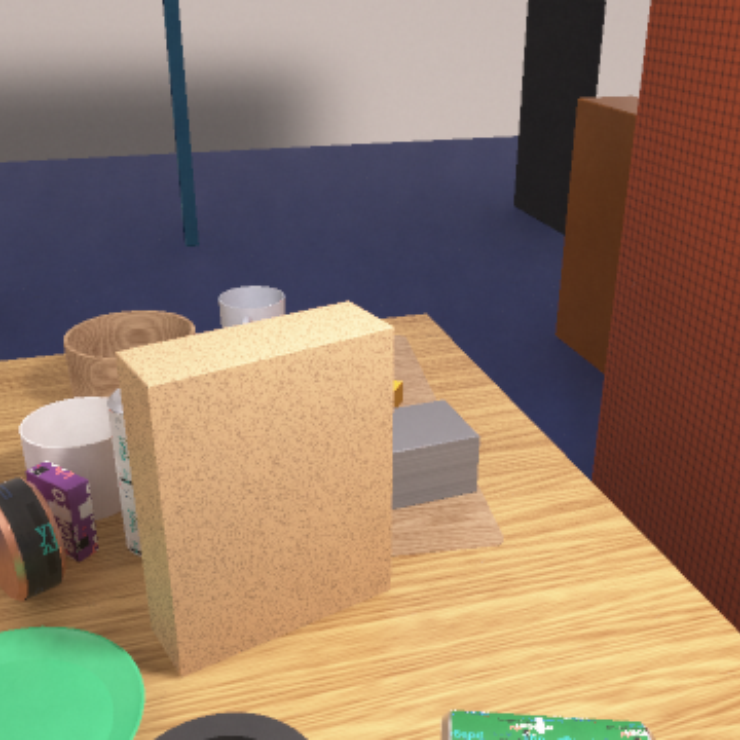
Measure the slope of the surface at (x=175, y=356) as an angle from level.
0 deg.
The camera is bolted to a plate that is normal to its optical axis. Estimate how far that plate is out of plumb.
25 deg.
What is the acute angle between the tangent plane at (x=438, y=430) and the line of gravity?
90 deg.
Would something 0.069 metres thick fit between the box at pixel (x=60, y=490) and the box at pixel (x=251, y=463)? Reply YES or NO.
YES.
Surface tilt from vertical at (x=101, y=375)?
1 deg.
